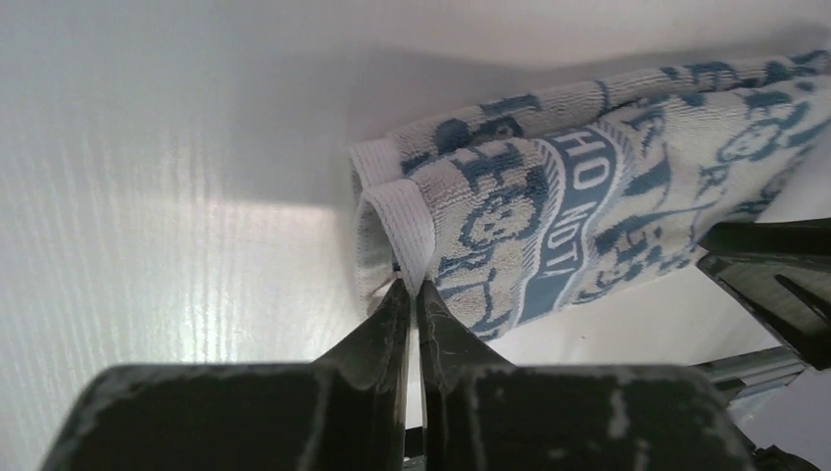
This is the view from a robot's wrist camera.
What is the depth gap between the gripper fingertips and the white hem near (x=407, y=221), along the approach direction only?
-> 6 mm.
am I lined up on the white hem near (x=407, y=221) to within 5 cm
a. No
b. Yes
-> b
